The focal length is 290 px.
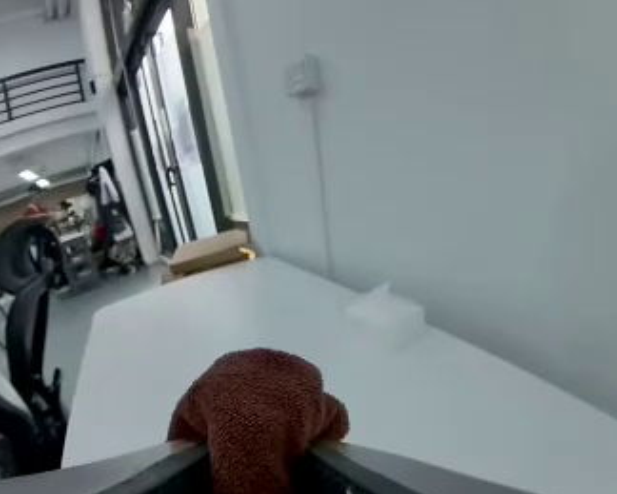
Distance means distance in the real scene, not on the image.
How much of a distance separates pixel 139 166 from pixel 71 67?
246.0cm

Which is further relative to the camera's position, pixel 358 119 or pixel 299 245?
pixel 299 245

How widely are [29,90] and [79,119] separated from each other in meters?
1.04

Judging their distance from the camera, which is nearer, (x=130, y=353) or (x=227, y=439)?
(x=227, y=439)

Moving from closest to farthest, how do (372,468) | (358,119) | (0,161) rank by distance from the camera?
1. (372,468)
2. (358,119)
3. (0,161)

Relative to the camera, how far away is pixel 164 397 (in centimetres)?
33.9

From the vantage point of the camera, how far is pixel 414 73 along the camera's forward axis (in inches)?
18.82

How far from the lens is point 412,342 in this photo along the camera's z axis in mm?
437

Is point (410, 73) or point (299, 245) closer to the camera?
point (410, 73)

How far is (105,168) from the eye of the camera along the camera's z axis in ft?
11.46

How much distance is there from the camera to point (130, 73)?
2.77 metres

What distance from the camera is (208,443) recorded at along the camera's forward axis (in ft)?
0.25

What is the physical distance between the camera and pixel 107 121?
11.274 ft

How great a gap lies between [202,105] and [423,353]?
1942mm

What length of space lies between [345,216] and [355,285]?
0.17 m

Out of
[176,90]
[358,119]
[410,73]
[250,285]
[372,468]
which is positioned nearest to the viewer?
[372,468]

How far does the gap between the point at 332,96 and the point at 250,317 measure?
0.52 meters

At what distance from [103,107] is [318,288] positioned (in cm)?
450.0

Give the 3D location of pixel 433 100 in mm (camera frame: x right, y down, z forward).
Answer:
(212, -249, 468)

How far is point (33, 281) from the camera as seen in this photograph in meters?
0.45

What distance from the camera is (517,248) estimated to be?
41.1 centimetres

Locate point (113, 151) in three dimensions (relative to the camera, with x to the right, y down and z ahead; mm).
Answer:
(-2690, -1471, 3513)

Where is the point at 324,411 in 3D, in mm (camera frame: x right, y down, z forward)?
(8, 61, 97)
